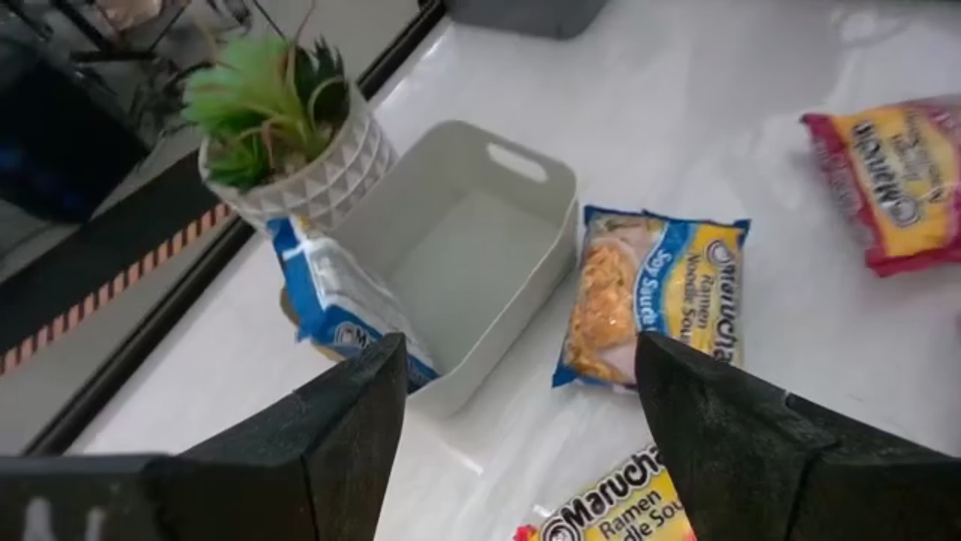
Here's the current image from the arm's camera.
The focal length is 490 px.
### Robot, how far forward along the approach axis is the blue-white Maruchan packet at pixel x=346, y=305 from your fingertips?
14.4 centimetres

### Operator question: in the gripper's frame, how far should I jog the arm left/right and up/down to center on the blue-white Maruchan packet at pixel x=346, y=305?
left by 8.5 centimetres and down by 5.0 centimetres

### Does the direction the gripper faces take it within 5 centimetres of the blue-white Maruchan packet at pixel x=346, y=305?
no

